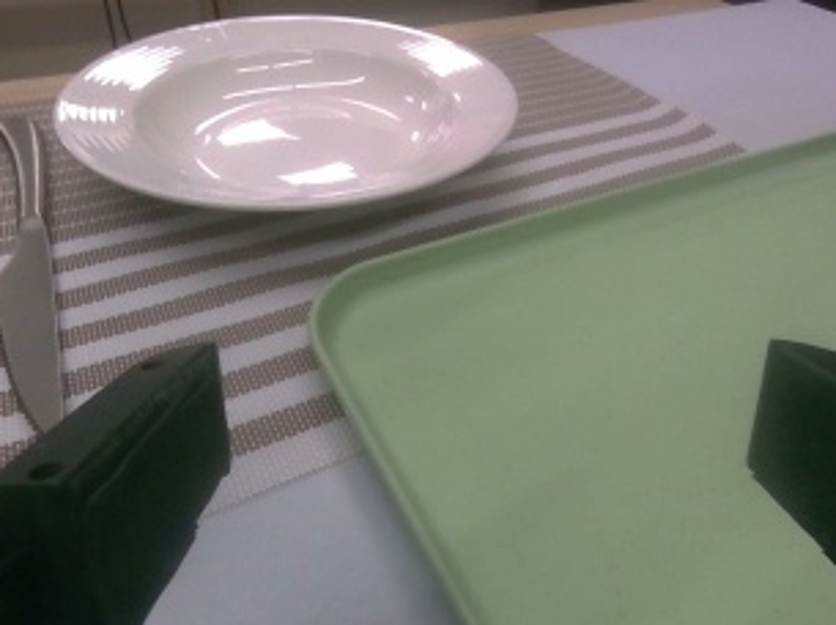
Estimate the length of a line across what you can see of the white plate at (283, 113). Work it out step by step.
True size ≈ 20.3 cm
Edge pixels: (56, 113), (513, 113)
Apparent size = 513 - 56 = 457 px
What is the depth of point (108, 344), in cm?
20.3
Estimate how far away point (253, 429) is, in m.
0.183
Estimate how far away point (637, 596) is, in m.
0.151
